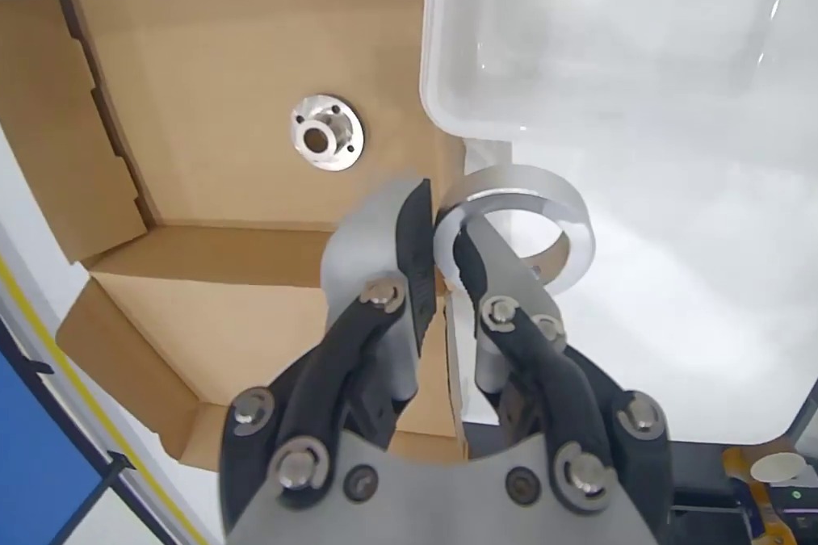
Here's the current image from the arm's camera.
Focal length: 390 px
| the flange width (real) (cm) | 5.1 |
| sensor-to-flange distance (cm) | 26.4 |
